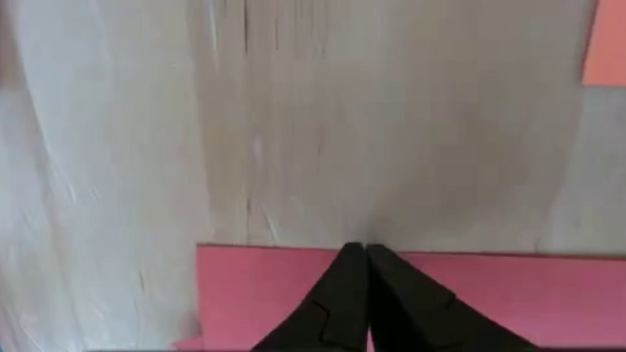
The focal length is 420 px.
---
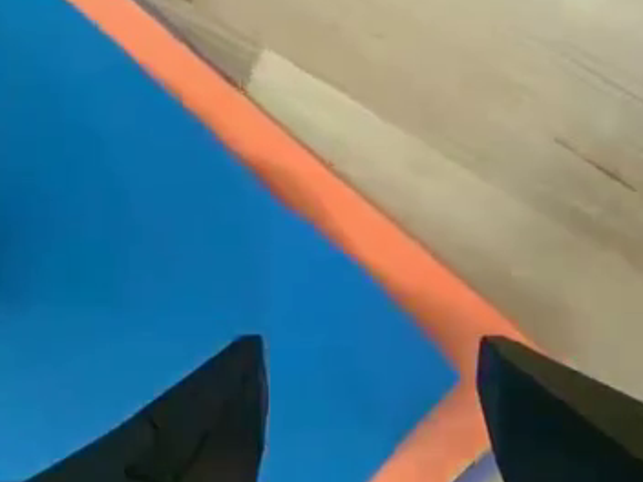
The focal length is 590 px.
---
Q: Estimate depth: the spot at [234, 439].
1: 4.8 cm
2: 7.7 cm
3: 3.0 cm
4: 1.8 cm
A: 2
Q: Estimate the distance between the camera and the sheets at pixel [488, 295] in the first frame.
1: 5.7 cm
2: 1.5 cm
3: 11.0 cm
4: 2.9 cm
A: 3
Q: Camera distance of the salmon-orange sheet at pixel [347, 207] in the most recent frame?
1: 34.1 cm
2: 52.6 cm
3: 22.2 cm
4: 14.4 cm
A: 4
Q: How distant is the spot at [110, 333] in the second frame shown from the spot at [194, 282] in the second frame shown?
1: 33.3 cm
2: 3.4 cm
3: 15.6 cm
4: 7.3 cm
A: 2
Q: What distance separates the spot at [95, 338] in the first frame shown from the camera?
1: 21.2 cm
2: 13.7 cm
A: 2
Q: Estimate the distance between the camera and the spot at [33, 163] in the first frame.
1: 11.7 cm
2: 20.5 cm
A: 1
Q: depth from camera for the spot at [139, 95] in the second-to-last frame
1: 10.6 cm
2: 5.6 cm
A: 1
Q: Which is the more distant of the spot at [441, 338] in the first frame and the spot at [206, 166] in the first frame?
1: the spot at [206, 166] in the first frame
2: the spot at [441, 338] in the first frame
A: 1
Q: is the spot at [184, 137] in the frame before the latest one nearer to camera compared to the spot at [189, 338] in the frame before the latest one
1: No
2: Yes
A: 2
